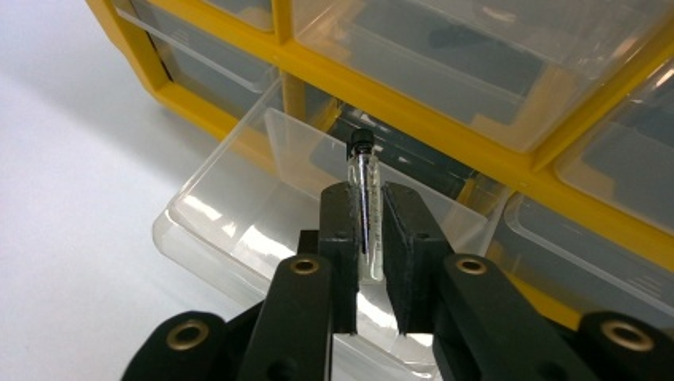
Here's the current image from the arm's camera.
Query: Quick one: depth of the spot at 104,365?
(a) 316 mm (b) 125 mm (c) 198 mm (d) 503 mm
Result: (c) 198 mm
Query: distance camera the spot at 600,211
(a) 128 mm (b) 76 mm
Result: (a) 128 mm
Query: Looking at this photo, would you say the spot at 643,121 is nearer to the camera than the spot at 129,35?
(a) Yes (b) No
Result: (a) Yes
